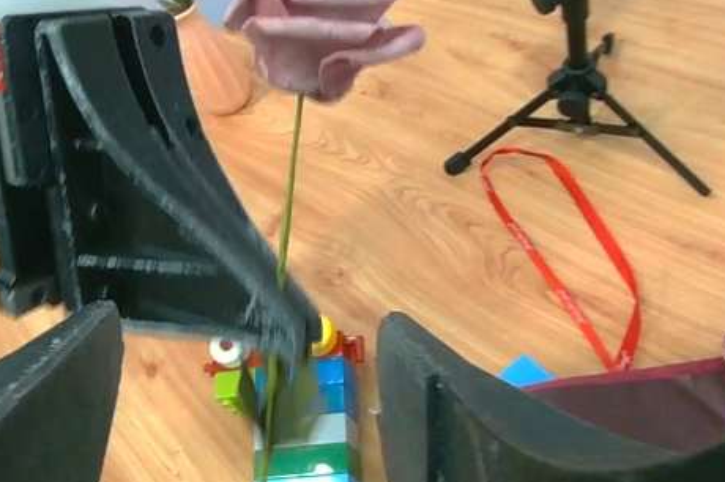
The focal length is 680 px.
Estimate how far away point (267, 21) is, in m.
0.172
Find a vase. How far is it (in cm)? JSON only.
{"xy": [218, 74], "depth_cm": 70.9}
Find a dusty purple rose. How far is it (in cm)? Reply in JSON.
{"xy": [311, 5], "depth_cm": 16.9}
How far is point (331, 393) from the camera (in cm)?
44.8
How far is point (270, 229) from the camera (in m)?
0.619
